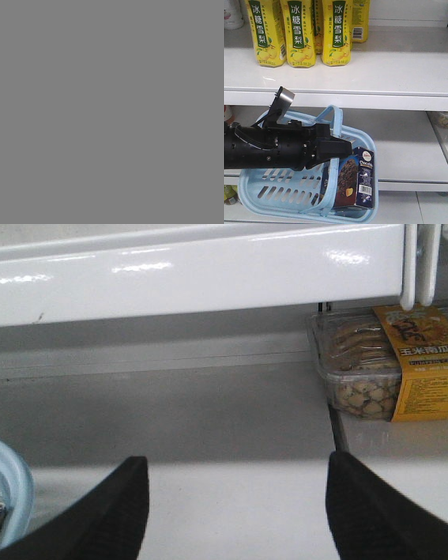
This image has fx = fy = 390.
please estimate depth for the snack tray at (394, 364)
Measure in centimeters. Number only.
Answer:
41.2
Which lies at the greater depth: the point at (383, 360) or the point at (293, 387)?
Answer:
point at (293, 387)
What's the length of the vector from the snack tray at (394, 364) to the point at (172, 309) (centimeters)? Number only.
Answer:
31.5
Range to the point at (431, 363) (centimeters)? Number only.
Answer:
39.8
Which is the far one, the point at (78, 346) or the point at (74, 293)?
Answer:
point at (78, 346)
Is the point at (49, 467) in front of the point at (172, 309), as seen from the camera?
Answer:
no
